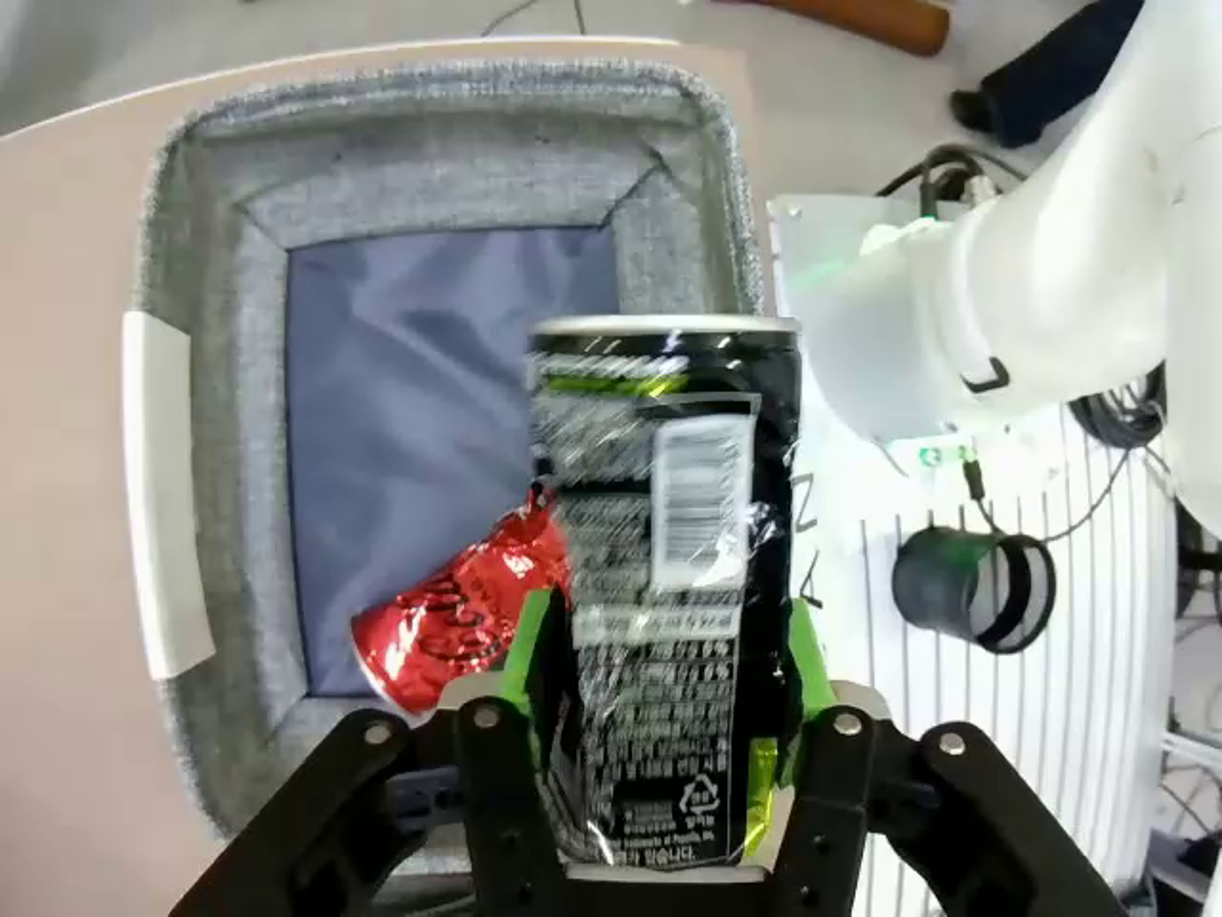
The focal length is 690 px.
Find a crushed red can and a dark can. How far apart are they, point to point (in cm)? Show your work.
Crushed red can: at (443, 631), depth ~ 25.1 cm
Dark can: at (663, 411), depth ~ 11.3 cm
Difference across the image ~ 10.0 cm
Depth difference = 25.1 - 11.3 = 13.8 cm
Straight-line distance = sqrt(difference across the image**2 + depth difference**2) = sqrt(10.0**2 + 13.8**2) = 17.0 cm
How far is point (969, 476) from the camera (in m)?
0.40
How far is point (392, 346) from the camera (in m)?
0.29
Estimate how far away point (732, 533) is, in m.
0.12
